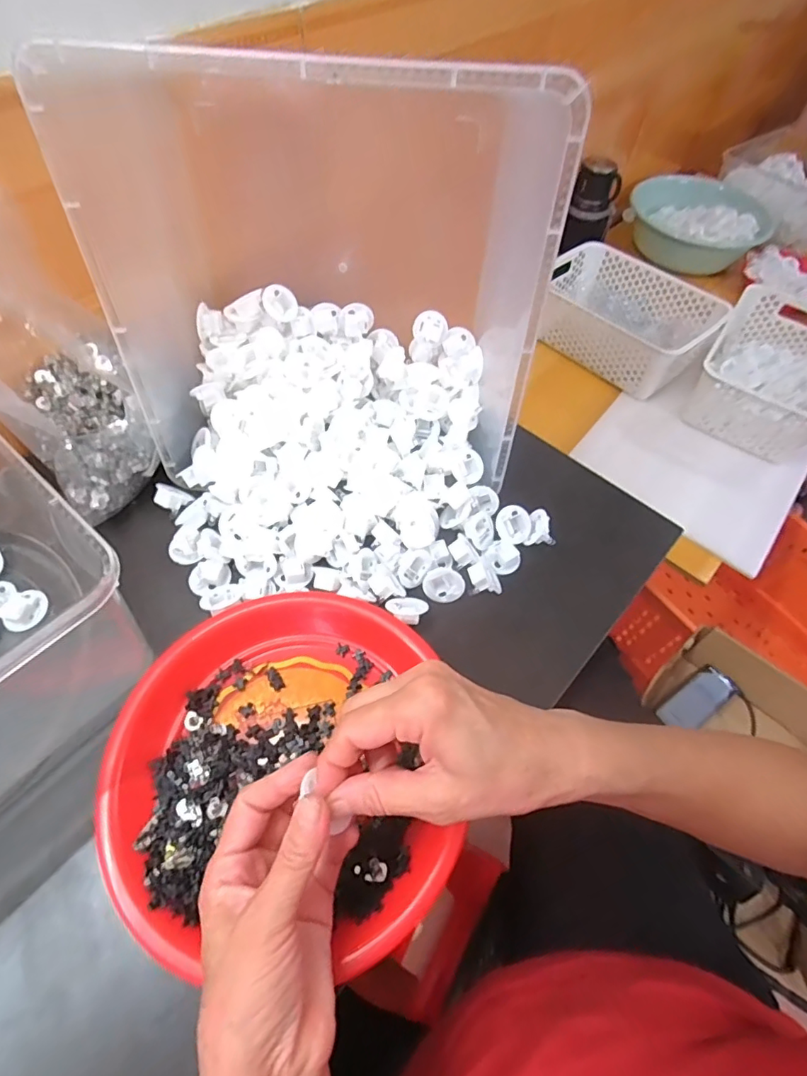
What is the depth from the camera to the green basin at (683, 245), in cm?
121.8
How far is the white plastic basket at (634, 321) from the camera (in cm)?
97.2
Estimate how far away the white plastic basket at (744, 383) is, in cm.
91.4
